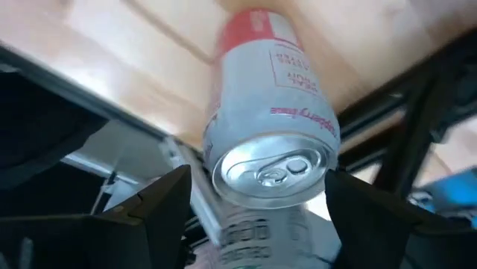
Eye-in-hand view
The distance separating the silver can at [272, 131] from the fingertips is 0.027 meters.
